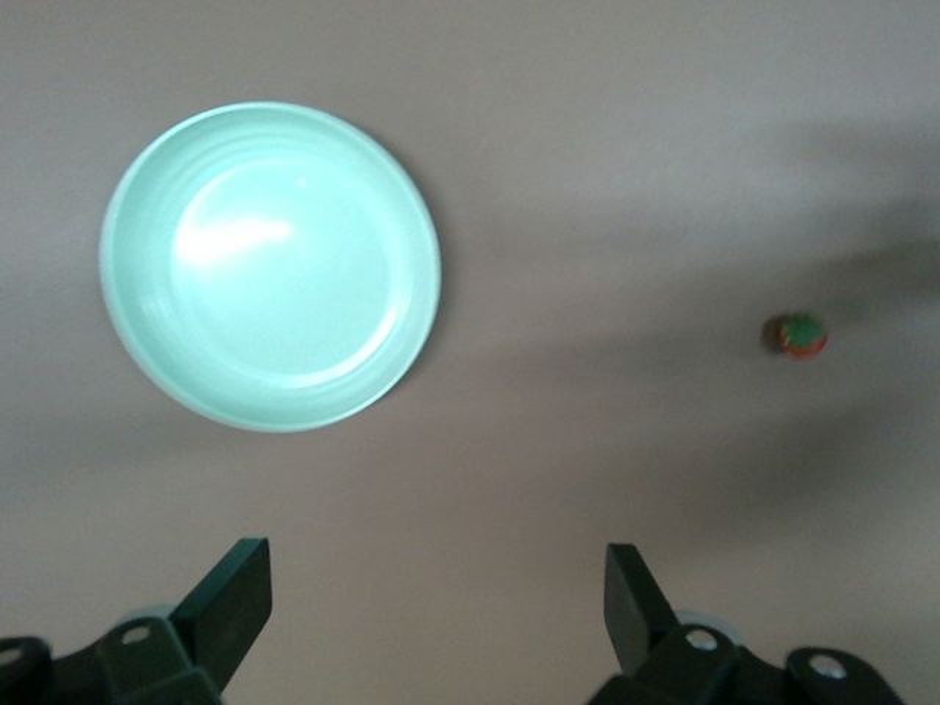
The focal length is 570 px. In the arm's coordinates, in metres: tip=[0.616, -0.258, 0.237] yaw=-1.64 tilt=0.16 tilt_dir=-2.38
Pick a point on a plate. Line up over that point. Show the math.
Plate: at (270, 265)
Spot straight below the gripper: (419, 382)
Offset right in the picture ~ -0.093 m
Offset up in the picture ~ 0.084 m
Picture right, in the arm's axes = (cos(yaw), sin(yaw)) = (cos(-1.64), sin(-1.64)) = (-0.069, -0.998)
Picture up, in the arm's axes = (-sin(yaw), cos(yaw)) = (0.998, -0.069)
Move = offset right * picture right + offset up * picture up = -0.093 * (-0.069, -0.998) + 0.084 * (0.998, -0.069) = (0.090, 0.087) m
Target = tip + move = (0.616, -0.258) + (0.090, 0.087) = (0.706, -0.171) m
Length of the move = sqrt(0.090**2 + 0.087**2) = 0.125 m
Lined up to begin with (within 0.02 m)? 0.125 >= 0.02, so no
